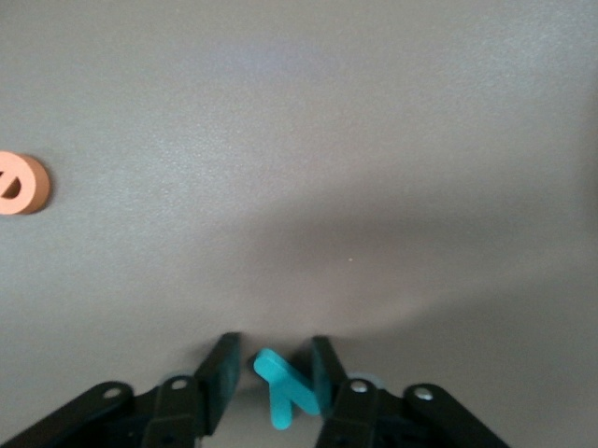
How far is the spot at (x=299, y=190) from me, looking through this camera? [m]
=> 0.151 metres
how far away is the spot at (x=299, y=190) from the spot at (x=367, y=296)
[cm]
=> 5.3 centimetres
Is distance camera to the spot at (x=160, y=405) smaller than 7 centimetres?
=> nope
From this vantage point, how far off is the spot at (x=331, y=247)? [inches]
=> 6.0 inches
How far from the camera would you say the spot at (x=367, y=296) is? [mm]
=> 153 millimetres
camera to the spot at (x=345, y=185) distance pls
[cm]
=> 15.0 centimetres
